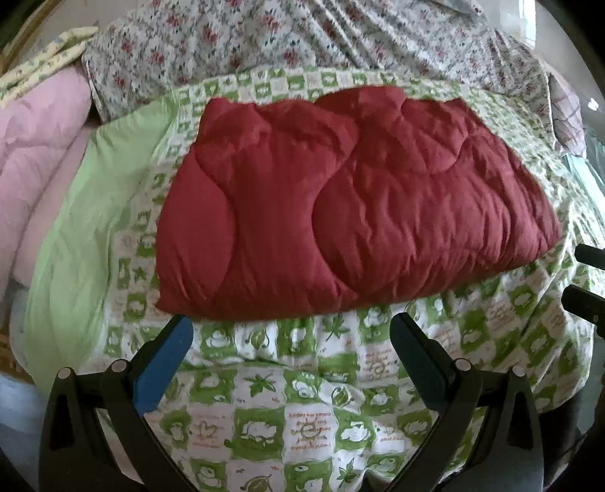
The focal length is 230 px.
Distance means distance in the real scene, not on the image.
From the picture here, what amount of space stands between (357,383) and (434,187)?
18.2 cm

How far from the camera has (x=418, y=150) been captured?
17.8 cm

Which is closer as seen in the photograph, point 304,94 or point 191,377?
point 191,377

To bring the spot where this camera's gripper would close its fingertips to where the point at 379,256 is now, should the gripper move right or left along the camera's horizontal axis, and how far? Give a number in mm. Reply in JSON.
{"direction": "right", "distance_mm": 59}

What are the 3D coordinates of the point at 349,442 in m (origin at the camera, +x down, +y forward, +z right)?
(0.144, 0.126, 0.042)

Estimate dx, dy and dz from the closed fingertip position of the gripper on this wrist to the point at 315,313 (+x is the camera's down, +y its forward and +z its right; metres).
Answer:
(0.016, 0.046, 0.017)

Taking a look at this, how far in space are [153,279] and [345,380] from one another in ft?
0.750

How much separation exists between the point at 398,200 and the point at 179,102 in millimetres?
546

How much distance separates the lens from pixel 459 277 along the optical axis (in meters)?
0.165

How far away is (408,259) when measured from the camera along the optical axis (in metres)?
0.150

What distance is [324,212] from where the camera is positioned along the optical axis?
162mm

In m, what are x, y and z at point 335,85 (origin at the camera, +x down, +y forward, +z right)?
(-0.349, 0.407, 0.090)

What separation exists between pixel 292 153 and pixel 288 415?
211 mm

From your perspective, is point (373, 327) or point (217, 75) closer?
point (373, 327)

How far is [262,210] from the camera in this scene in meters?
0.170

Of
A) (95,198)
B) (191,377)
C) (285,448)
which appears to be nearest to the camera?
(285,448)

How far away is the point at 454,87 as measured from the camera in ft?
1.294

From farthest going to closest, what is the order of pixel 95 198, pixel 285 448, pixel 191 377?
1. pixel 95 198
2. pixel 191 377
3. pixel 285 448

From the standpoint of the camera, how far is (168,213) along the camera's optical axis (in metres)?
0.179

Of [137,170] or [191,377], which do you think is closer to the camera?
[191,377]

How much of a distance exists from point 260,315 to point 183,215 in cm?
10.2

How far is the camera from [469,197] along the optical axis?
0.509ft

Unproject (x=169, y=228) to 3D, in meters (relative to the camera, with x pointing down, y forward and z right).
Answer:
(-0.016, 0.172, -0.101)

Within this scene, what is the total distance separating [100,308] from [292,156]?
29.3 cm

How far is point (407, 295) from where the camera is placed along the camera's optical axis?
0.171 metres

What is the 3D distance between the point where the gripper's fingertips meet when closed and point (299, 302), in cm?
3.3

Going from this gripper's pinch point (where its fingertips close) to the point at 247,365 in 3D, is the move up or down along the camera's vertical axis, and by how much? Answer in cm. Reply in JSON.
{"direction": "down", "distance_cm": 6.6}
